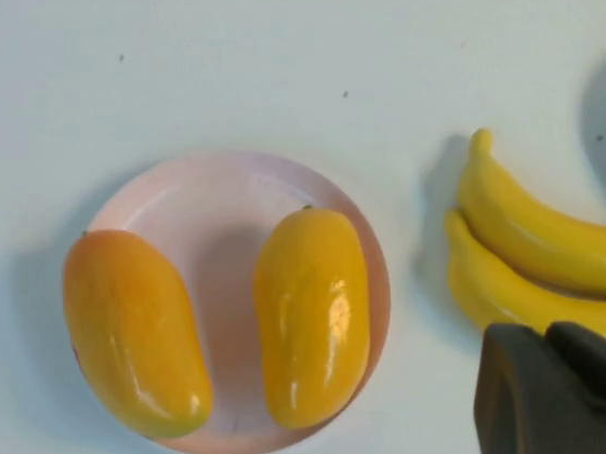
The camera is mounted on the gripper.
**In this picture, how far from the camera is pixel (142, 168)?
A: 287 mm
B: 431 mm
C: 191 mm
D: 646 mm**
B: 431 mm

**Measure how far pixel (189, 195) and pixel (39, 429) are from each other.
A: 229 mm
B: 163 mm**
B: 163 mm

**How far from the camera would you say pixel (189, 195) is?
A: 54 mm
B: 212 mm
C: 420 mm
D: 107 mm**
C: 420 mm

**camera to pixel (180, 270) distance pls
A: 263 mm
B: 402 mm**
B: 402 mm

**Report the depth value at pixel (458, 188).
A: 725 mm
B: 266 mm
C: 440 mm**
C: 440 mm

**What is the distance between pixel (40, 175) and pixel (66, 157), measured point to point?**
20 mm

